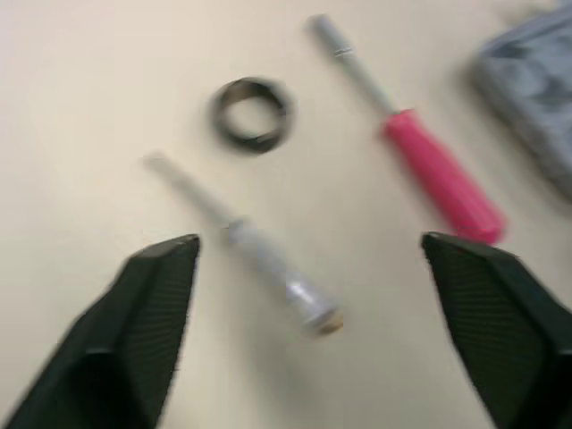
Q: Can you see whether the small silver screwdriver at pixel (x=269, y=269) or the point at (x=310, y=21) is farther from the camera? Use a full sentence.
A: Measured from the camera, the farther of the small silver screwdriver at pixel (x=269, y=269) and the point at (x=310, y=21) is the point at (x=310, y=21).
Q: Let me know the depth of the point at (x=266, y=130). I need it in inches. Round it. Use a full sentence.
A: From where the picture was taken, the point at (x=266, y=130) is about 8 in away.
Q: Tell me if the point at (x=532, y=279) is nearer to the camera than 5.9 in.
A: yes
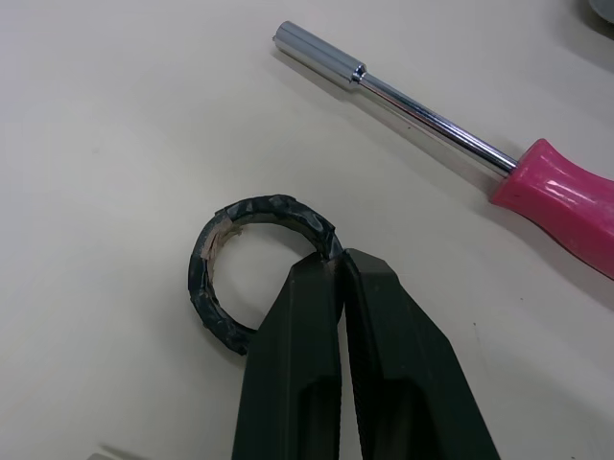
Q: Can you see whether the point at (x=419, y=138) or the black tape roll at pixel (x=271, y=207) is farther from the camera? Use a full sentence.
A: Measured from the camera, the farther of the point at (x=419, y=138) and the black tape roll at pixel (x=271, y=207) is the point at (x=419, y=138).
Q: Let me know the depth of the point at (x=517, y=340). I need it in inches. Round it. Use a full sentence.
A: From where the picture was taken, the point at (x=517, y=340) is about 4 in away.
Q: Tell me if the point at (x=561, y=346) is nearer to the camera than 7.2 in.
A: yes
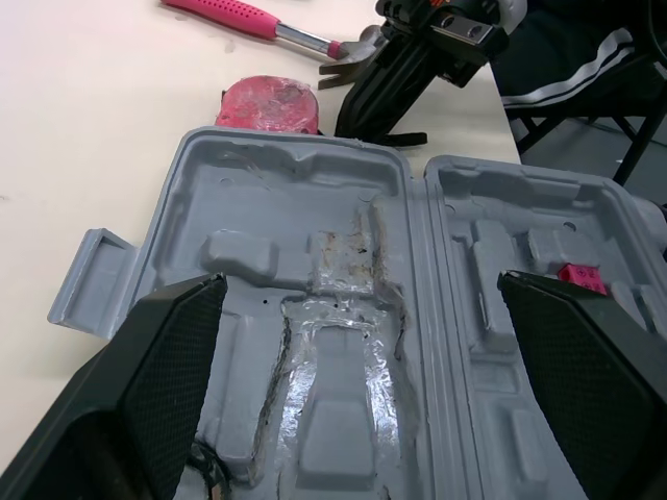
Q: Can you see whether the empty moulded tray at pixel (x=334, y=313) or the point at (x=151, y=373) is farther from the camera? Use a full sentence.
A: Measured from the camera, the farther of the empty moulded tray at pixel (x=334, y=313) and the point at (x=151, y=373) is the empty moulded tray at pixel (x=334, y=313).
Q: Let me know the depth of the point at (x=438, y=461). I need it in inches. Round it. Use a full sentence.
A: From where the picture was taken, the point at (x=438, y=461) is about 6 in away.
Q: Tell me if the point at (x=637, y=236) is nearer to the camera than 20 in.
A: yes
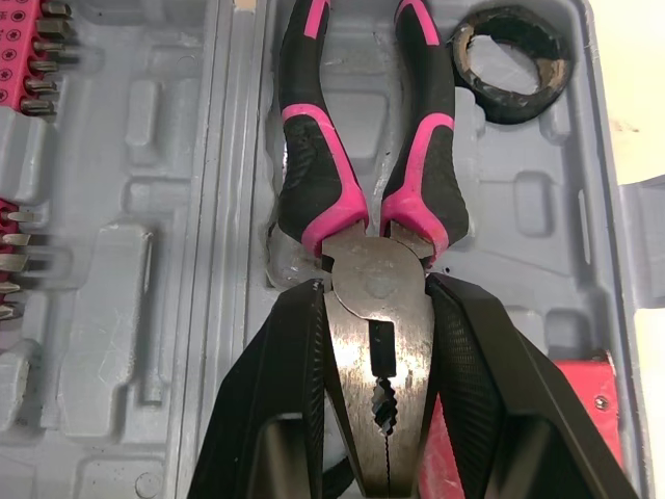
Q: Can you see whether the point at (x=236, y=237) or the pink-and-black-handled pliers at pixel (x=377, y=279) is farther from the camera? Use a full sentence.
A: Measured from the camera, the farther of the point at (x=236, y=237) and the pink-and-black-handled pliers at pixel (x=377, y=279) is the point at (x=236, y=237).
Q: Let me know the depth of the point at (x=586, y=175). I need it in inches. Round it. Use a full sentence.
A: From where the picture was taken, the point at (x=586, y=175) is about 5 in away.
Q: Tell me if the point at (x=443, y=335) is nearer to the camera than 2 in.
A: no
